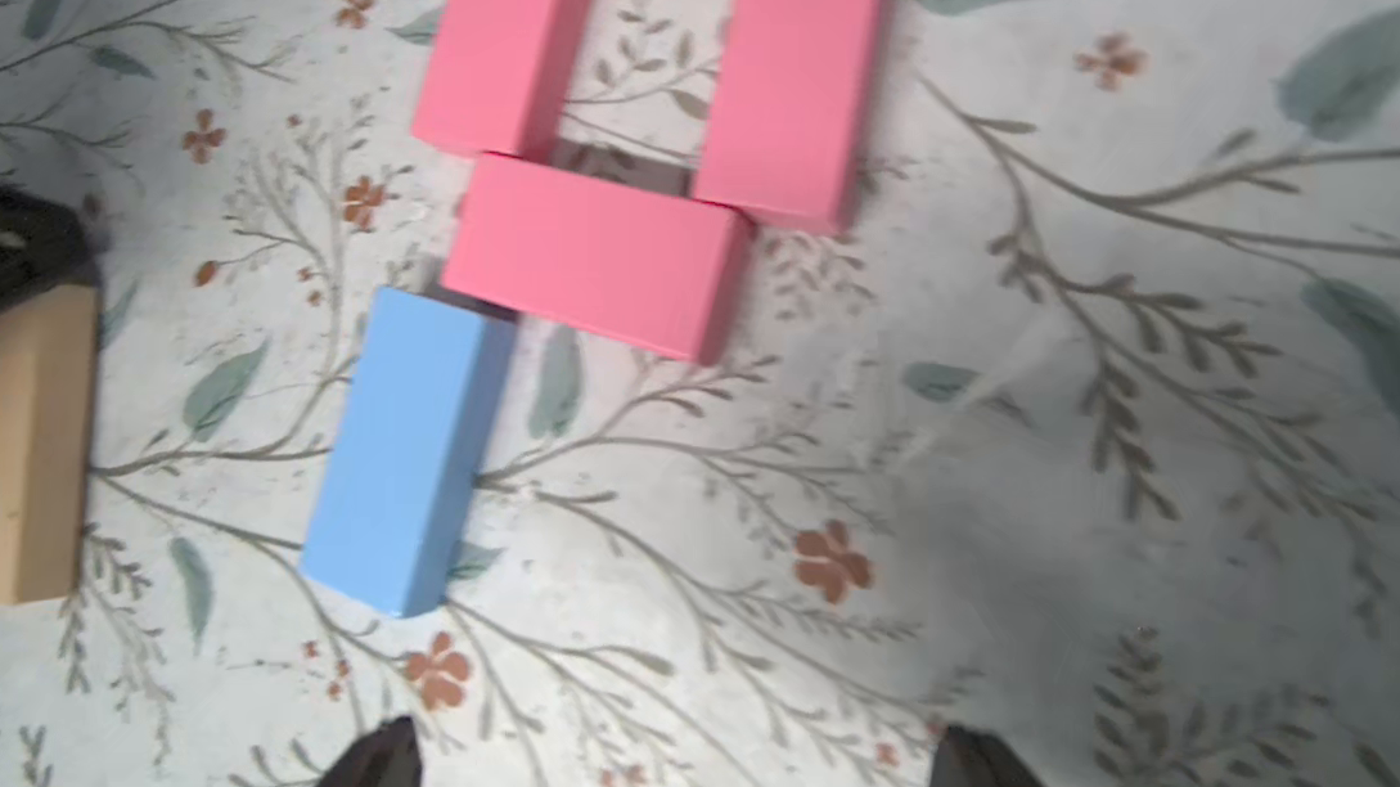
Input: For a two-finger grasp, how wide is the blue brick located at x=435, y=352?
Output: ~3.1cm.
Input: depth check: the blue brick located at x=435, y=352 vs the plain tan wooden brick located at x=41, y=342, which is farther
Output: The plain tan wooden brick.
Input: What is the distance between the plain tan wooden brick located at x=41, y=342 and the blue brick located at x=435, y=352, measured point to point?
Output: ~11.9cm.
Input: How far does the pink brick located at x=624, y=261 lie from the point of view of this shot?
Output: ~17.2cm.
